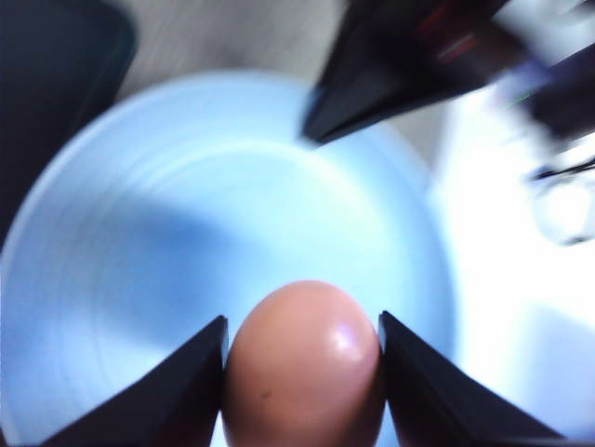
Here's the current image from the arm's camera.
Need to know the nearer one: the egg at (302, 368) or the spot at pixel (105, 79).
I'd say the egg at (302, 368).
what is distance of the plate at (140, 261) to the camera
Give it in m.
Its depth is about 0.218 metres.
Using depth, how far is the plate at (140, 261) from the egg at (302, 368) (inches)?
They're about 6.0 inches apart.
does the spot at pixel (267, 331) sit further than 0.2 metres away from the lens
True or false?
False
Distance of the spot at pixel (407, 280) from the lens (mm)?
Roughly 266 millimetres from the viewpoint.
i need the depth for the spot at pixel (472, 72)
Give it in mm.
Close to 159 millimetres.
